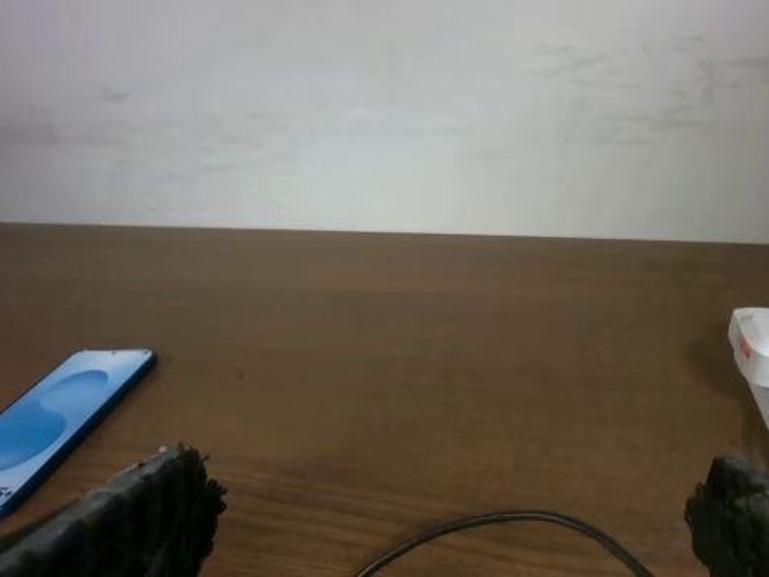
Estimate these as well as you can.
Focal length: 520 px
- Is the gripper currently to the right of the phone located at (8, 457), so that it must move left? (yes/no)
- Yes
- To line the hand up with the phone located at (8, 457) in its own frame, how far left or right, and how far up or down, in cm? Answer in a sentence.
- Move 29.3 centimetres to the left and 16.8 centimetres down.
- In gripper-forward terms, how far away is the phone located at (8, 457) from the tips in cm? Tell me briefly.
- Something like 18.4 centimetres.
